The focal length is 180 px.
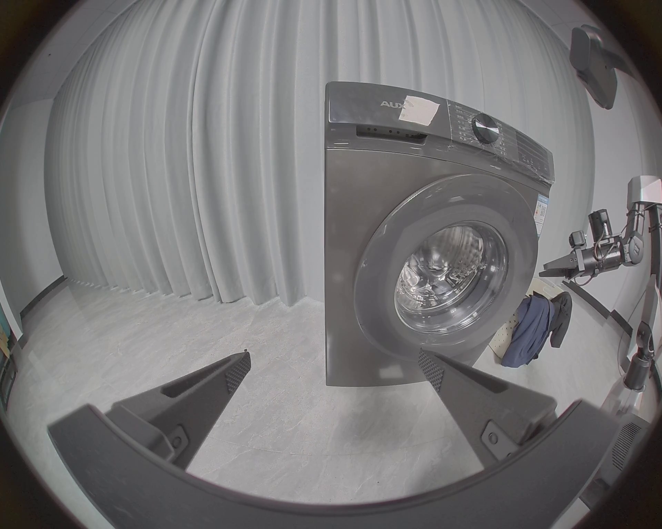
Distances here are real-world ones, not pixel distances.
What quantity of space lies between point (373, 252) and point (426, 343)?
1.010 feet

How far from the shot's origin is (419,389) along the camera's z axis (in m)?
0.550

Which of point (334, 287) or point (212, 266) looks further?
point (212, 266)

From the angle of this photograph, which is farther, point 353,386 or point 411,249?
point 353,386

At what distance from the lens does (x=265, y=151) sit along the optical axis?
0.689m

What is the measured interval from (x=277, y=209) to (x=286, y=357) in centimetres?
65.6

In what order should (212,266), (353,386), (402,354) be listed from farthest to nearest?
(212,266), (353,386), (402,354)

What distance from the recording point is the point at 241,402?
0.498m

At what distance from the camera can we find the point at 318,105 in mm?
592

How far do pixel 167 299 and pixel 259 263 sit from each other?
0.807m

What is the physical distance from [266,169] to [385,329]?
2.590 feet

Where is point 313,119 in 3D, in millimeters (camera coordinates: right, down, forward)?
(-70, -612, 629)

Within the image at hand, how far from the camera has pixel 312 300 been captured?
1061 mm

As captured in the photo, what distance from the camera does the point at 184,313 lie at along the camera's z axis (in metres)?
0.885

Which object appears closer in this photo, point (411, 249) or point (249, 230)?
point (411, 249)

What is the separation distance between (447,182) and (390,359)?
1.587ft

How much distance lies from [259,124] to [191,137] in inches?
13.09

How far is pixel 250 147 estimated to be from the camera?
27.41 inches

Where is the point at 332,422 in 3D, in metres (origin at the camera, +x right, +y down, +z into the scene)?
(0.006, 0.511, 0.464)

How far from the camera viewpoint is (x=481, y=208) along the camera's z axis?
0.264 meters

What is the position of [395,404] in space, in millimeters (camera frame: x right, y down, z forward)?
(228, 494, 509)

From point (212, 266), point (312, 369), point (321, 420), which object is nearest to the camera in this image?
point (321, 420)

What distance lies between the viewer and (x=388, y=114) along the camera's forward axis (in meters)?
0.226
